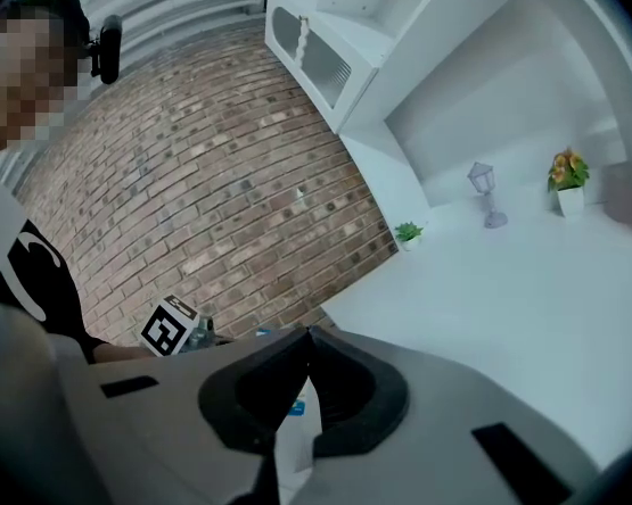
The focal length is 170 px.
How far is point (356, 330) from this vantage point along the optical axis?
35.6cm

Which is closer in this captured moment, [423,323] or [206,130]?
[423,323]

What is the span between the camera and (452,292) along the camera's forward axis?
294mm

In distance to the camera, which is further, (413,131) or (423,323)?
(413,131)

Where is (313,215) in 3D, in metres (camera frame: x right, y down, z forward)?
(-0.008, -0.146, 0.669)

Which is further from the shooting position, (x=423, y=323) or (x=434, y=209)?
(x=434, y=209)

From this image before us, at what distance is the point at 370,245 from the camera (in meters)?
0.735

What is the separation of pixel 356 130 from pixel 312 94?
0.219 m

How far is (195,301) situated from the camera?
561 millimetres

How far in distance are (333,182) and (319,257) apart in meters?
0.319

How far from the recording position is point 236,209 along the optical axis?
59.2 cm

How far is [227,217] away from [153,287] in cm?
41.3

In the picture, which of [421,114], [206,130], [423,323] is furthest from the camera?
[206,130]

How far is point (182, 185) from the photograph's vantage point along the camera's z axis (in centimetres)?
53.3

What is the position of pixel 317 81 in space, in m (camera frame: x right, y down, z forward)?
(0.011, -0.616, 0.457)

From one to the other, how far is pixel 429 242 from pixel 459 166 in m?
0.303

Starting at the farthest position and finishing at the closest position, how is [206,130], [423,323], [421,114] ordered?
[206,130], [421,114], [423,323]

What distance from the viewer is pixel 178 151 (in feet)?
1.697

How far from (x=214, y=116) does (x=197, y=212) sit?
0.436m

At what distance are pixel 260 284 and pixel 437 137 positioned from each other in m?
0.859

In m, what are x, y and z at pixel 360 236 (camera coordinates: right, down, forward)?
(0.190, -0.069, 0.722)

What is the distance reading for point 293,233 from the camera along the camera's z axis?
0.650m

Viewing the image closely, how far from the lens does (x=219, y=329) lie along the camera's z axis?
1.919 feet
